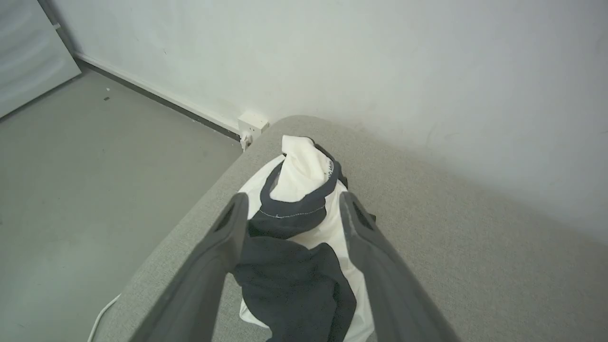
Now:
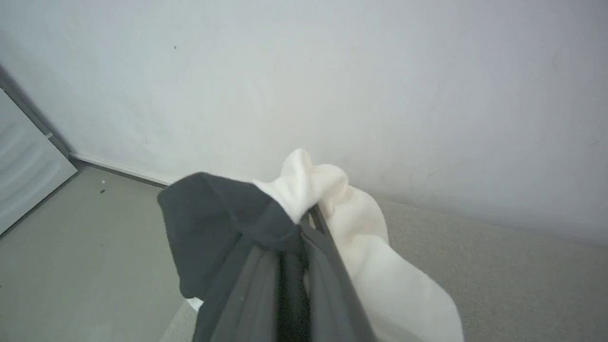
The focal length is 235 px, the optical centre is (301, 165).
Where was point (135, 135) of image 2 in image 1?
[152, 43]
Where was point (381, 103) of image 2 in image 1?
[426, 50]
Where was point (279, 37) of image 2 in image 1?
out of view
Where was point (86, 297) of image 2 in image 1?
[86, 193]
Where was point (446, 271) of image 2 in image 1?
[448, 211]
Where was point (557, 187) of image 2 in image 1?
[559, 167]
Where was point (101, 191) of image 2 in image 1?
[105, 98]
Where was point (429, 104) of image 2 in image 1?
[473, 61]
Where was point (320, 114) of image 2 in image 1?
[361, 51]
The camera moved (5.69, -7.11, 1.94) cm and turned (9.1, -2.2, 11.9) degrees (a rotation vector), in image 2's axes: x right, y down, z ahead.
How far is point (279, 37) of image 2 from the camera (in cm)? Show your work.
In image 1: out of view, so can't triangulate
Depth by eye ≈ 39.0 cm
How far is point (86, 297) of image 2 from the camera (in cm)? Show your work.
In image 1: (86, 193)
Lens distortion: too large to triangulate
Depth by eye ≈ 69.1 cm
